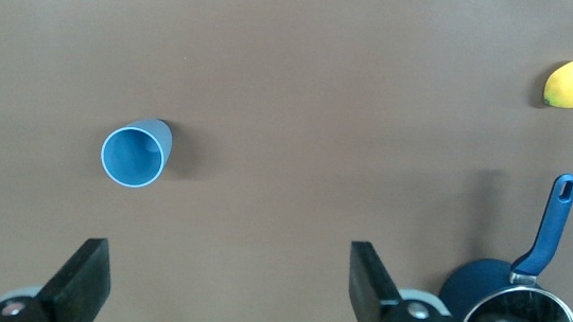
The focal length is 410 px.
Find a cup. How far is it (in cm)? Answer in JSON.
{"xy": [136, 150], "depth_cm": 58.6}
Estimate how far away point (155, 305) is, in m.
0.669
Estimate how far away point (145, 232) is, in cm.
64.5
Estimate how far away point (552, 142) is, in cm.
61.8
